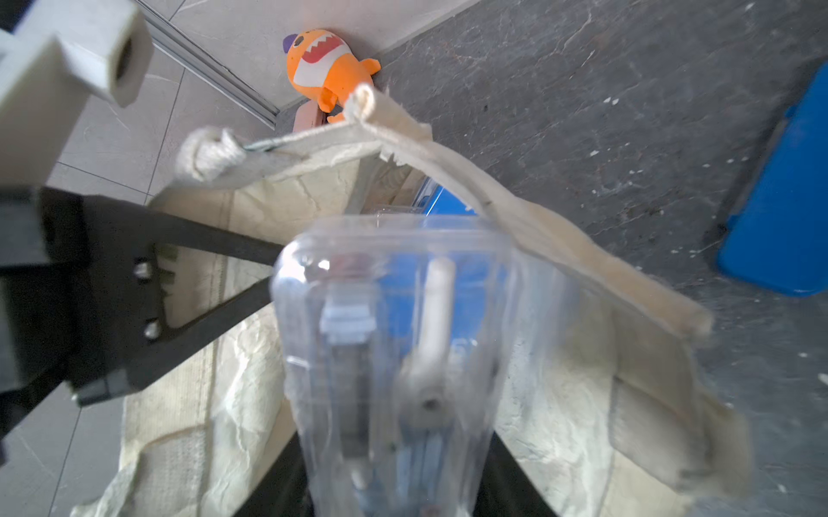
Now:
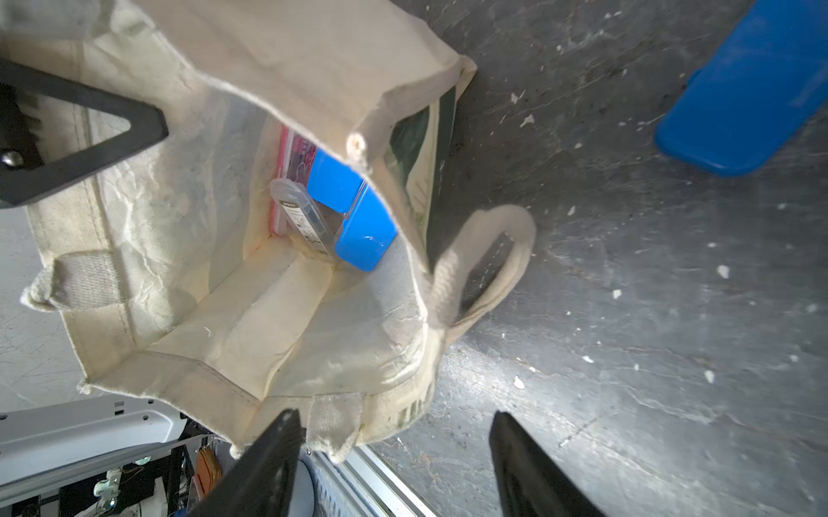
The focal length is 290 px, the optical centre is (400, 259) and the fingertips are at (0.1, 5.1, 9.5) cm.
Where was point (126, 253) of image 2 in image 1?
[219, 426]
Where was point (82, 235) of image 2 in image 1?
[181, 409]
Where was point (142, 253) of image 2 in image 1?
[237, 423]
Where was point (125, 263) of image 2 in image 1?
[215, 441]
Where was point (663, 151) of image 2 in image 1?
[725, 274]
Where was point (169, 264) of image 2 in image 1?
[261, 432]
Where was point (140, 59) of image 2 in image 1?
[282, 203]
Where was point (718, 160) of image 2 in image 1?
[787, 284]
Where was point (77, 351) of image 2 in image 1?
out of view
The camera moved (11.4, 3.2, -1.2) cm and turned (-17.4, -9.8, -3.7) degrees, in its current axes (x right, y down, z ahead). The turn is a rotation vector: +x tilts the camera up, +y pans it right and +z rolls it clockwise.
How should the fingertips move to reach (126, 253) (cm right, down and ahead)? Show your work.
Match in image 1: (219, 426)
Lens distortion: small
Corrected for the turn = (219, 426) rotated by (17.4, 9.8, 3.7) degrees = (290, 307)
Shift in x = 290 - 126 = 164 px
Pixels from centre = 290 - 400 = -110 px
Depth = (focal length * move right - pixels from centre * move ahead) / shift = (290 * 11.4 - (-110) * (-1.2)) / 164 = (3306 - 132) / 164 = 3174 / 164 = 19.4 cm
Right of the camera = (x - centre x) * depth / focal length = (126 - 400) * 19.4 / 290 = -18.3 cm
Down from the camera = (y - centre y) * depth / focal length = (253 - 259) * 19.4 / 290 = -0.4 cm
Offset = (right, down, depth) - fingertips = (-18.3, -0.4, 19.4) - (0.1, 5.1, 9.5) = (-18.4, -5.5, 9.9) cm
Between the fingers? no
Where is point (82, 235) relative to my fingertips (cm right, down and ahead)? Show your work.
Match in image 1: (181, 409)
Lens distortion: small
Corrected for the turn = (181, 409) rotated by (17.4, 9.8, 3.7) degrees = (260, 291)
Shift in x = 260 - 82 = 178 px
Pixels from centre = 260 - 400 = -140 px
Depth = (focal length * move right - pixels from centre * move ahead) / shift = (290 * 11.4 - (-140) * (-1.2)) / 178 = (3306 - 168) / 178 = 3138 / 178 = 17.6 cm
Right of the camera = (x - centre x) * depth / focal length = (82 - 400) * 17.6 / 290 = -19.3 cm
Down from the camera = (y - centre y) * depth / focal length = (235 - 259) * 17.6 / 290 = -1.5 cm
Offset = (right, down, depth) - fingertips = (-19.3, -1.5, 17.6) - (0.1, 5.1, 9.5) = (-19.4, -6.6, 8.1) cm
Between the fingers? no
